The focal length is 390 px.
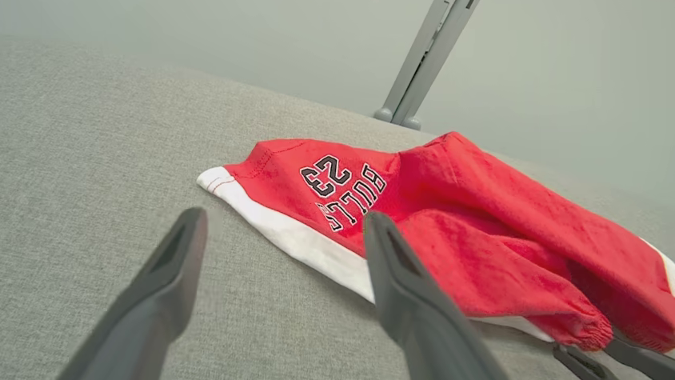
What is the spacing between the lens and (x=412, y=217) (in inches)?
11.91

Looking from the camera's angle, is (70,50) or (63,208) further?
(70,50)

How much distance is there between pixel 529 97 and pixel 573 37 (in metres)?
0.128

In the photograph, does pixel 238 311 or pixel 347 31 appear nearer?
pixel 238 311

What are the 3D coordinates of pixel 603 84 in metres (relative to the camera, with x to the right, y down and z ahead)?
(0.527, -0.211, 0.861)

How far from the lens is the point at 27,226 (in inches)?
8.00

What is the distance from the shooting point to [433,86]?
2.776 ft

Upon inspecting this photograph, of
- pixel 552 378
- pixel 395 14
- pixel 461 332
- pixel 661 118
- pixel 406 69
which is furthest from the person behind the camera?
pixel 661 118

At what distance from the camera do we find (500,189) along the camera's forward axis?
12.16 inches

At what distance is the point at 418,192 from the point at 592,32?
695mm

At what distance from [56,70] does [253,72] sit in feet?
1.581

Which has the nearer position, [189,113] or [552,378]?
[552,378]

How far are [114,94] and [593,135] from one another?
97.0 cm

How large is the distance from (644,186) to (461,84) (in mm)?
552

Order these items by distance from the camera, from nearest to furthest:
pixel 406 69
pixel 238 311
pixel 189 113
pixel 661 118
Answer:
pixel 238 311
pixel 189 113
pixel 406 69
pixel 661 118

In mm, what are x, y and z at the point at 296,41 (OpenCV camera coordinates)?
(-81, -290, 760)

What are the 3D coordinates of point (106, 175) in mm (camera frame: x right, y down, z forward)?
(-163, -11, 253)

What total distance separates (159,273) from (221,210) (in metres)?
0.197

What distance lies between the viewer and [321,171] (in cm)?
30.6

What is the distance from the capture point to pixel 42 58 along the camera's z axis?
345mm

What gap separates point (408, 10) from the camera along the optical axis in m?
0.748

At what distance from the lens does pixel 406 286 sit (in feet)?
0.270

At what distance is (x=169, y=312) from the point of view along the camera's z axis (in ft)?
0.239
